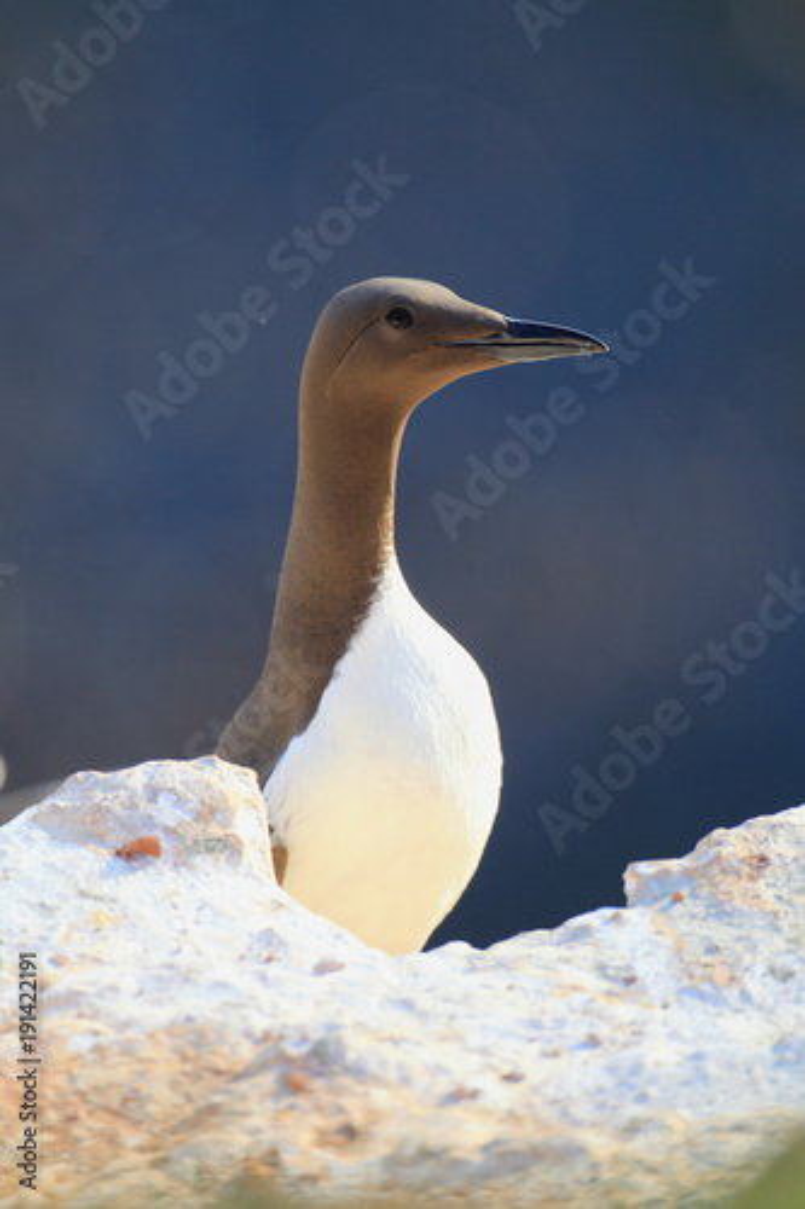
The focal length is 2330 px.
**Question:** Which of the spot at (269, 936) and the bird is the camera farther from? Tell me briefly.
**Answer:** The bird sits farther back.

**Question:** Determine the distance from the spot at (429, 895) to the bird at (366, 634). I need it in mm. No need to be exact. Tell me briefly.
**Answer:** The distance is about 106 millimeters.

**Question:** Now find how far the spot at (303, 833) is from the spot at (93, 1014). I need it in mm. No need to be exact. Tell me briefly.
**Answer:** Straight line: 272 millimeters.

**Question:** Which is the more distant of the spot at (303, 833) and the spot at (93, 1014)? Tell me briefly.
**Answer:** The spot at (303, 833), I'd say.

**Question:** Estimate the camera's range to the spot at (429, 895). I need it in mm. No need to be exact. Tell me briefly.
**Answer:** It's 911 millimeters away.

